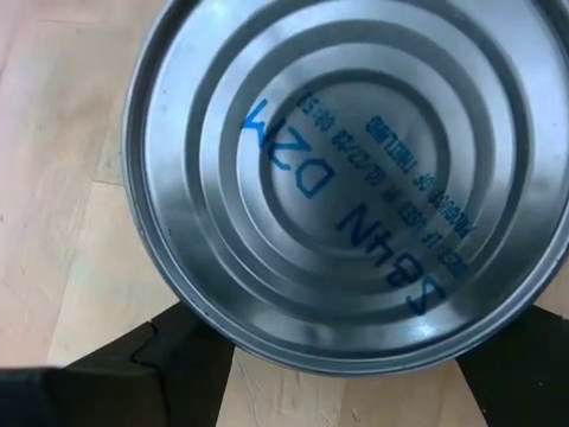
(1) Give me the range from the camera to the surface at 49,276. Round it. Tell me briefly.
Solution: The estimated depth of the surface at 49,276 from the camera is 0.14 meters.
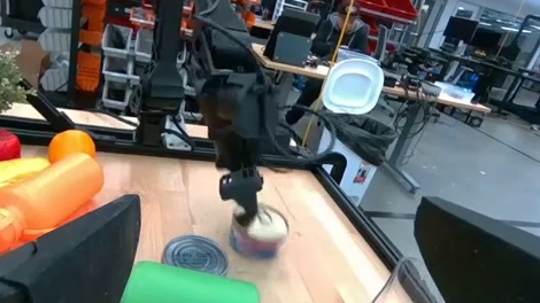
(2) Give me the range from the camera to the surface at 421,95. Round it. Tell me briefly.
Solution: The estimated depth of the surface at 421,95 from the camera is 2.70 meters.
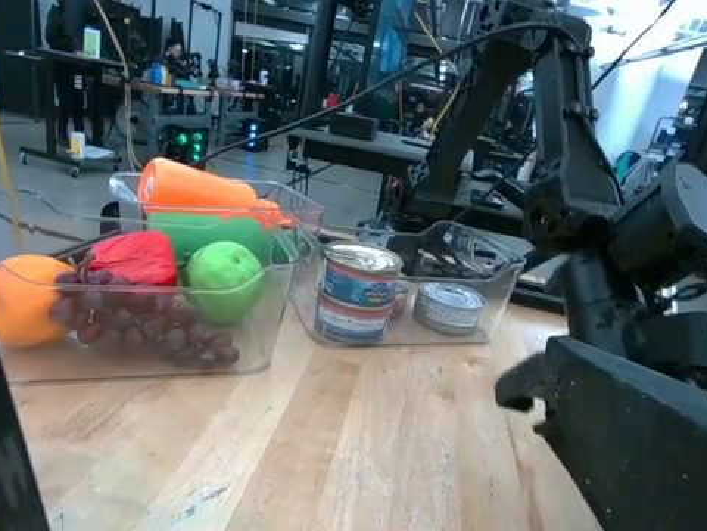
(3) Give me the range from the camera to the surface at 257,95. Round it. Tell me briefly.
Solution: The estimated depth of the surface at 257,95 from the camera is 4.87 meters.
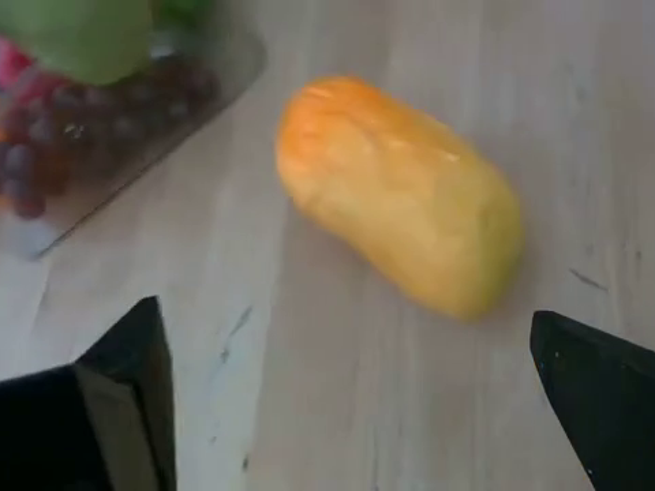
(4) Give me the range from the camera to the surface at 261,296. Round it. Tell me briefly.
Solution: The estimated depth of the surface at 261,296 from the camera is 0.21 meters.
